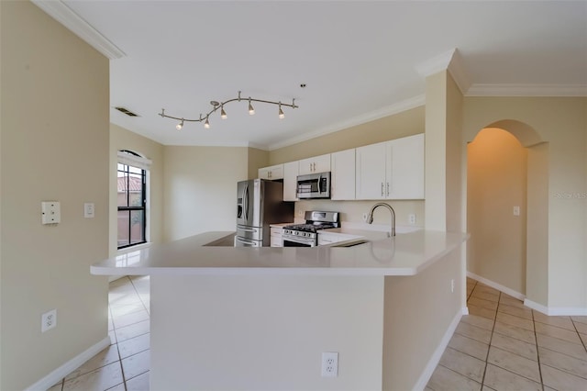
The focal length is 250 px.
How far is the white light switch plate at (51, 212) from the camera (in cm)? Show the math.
Endpoints: (50, 201), (50, 224)
Actual span: about 15.4 cm
Apparent span = 224 - 201 = 23 px
Distance = focal length * actual span / apparent span = 250 * 15.4 / 23 = 167.4 cm
